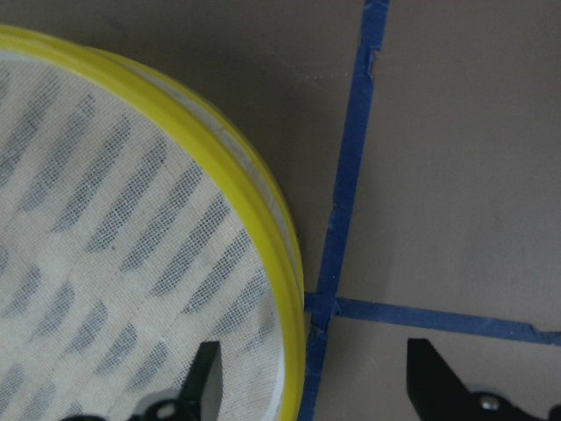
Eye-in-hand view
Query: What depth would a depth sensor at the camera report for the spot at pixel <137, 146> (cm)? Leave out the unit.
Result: 15.8
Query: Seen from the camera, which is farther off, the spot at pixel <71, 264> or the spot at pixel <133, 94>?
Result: spot at pixel <71, 264>
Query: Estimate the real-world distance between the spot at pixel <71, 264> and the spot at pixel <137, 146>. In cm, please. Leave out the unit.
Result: 6.0
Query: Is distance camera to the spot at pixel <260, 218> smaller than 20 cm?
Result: yes
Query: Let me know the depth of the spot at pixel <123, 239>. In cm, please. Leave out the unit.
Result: 16.9
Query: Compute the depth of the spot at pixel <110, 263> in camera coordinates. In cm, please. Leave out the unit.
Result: 17.2
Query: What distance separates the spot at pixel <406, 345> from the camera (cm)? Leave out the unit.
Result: 20.3
